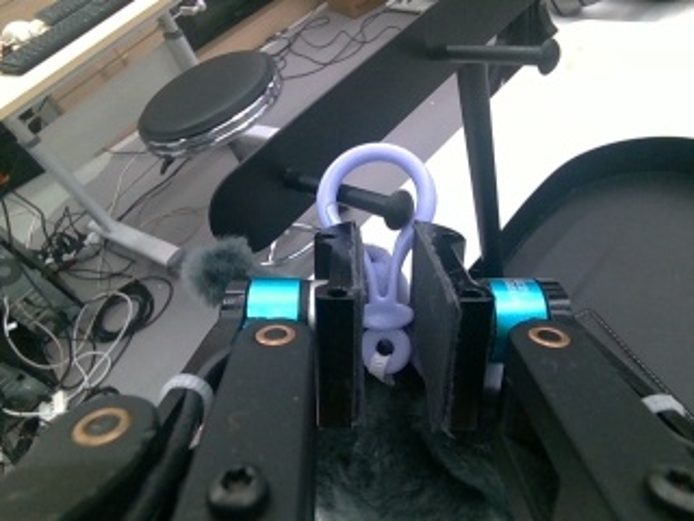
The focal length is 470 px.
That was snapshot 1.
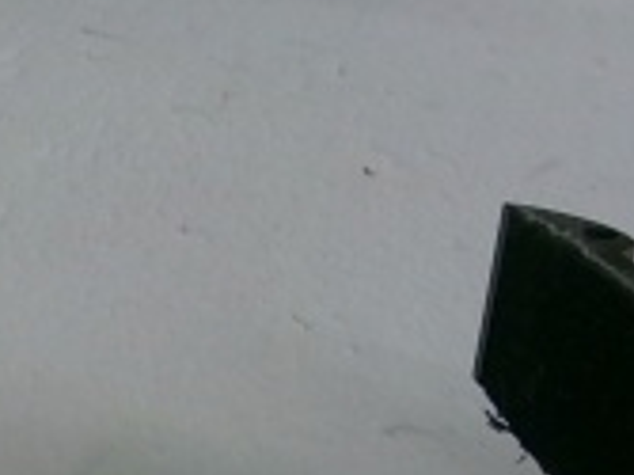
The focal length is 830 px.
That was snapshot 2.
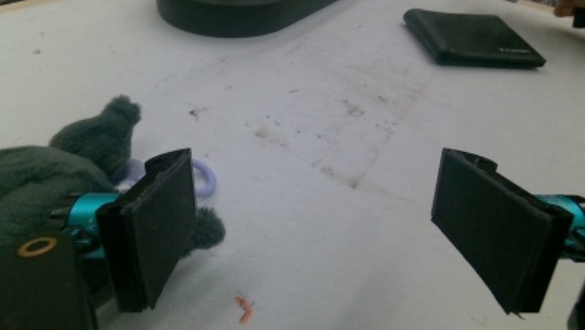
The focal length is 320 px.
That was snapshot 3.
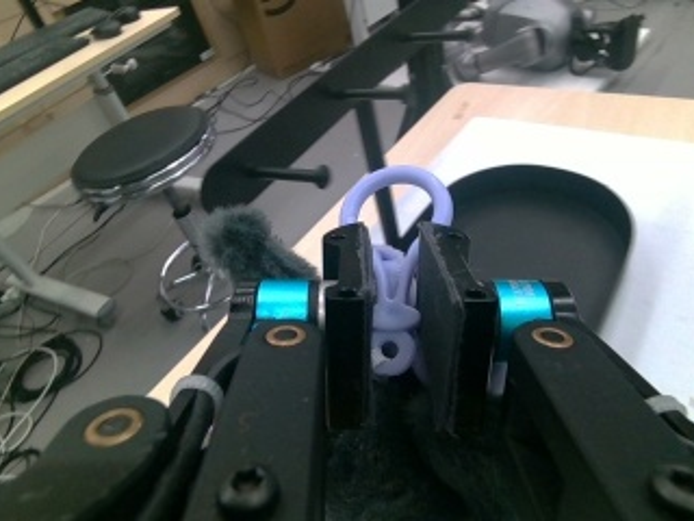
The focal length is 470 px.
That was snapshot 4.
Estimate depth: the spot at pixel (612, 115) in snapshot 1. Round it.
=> ~40 cm
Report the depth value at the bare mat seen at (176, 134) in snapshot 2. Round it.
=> ~19 cm
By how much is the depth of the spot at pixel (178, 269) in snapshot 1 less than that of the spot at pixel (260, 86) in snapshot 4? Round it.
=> 104 cm
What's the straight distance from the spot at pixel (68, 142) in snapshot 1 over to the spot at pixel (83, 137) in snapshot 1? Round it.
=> ~6 cm
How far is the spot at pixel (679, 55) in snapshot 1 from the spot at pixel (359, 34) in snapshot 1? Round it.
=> ~202 cm
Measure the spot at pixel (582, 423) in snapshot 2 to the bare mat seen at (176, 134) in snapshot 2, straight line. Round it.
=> ~12 cm
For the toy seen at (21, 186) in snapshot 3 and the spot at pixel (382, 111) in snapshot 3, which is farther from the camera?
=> The spot at pixel (382, 111) in snapshot 3
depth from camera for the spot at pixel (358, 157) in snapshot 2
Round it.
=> ~19 cm
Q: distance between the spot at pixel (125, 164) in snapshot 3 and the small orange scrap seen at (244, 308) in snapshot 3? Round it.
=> ~9 cm
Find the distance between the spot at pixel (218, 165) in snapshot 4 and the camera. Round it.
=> ~18 cm
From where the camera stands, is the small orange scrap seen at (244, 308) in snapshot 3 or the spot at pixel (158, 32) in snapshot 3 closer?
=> The small orange scrap seen at (244, 308) in snapshot 3
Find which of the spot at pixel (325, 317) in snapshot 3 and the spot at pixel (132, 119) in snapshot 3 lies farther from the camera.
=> The spot at pixel (132, 119) in snapshot 3
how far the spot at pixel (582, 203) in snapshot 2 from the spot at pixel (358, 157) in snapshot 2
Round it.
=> ~5 cm
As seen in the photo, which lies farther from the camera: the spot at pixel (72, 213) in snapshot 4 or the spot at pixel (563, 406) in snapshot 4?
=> The spot at pixel (72, 213) in snapshot 4
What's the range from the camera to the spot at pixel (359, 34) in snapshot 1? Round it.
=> ~222 cm
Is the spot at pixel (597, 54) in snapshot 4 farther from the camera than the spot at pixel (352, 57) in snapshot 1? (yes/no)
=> No
